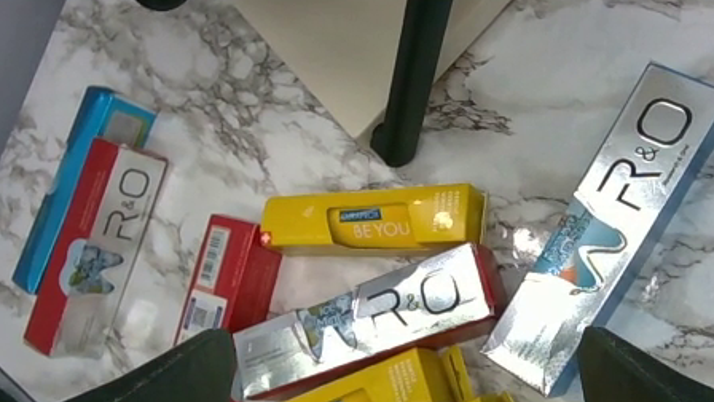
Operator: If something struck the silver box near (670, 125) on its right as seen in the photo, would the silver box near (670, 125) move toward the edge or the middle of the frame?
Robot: The middle.
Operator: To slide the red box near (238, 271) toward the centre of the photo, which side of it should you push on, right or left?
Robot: Left.
